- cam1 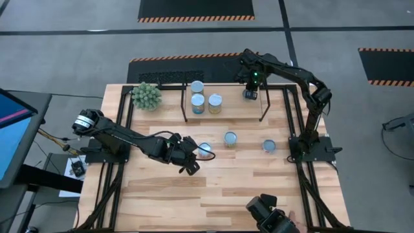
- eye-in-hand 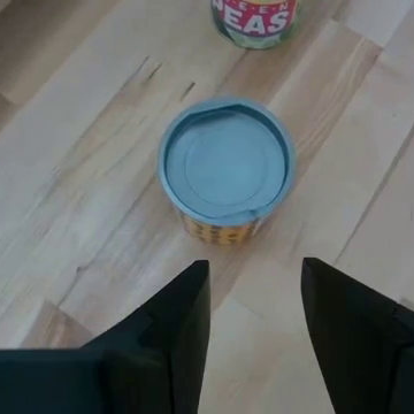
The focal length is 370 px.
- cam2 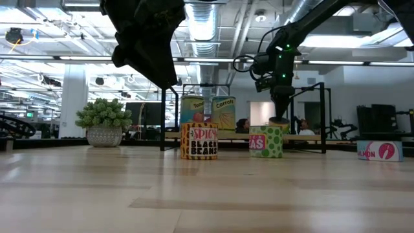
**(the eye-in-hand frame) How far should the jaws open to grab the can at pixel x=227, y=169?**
6.4 cm

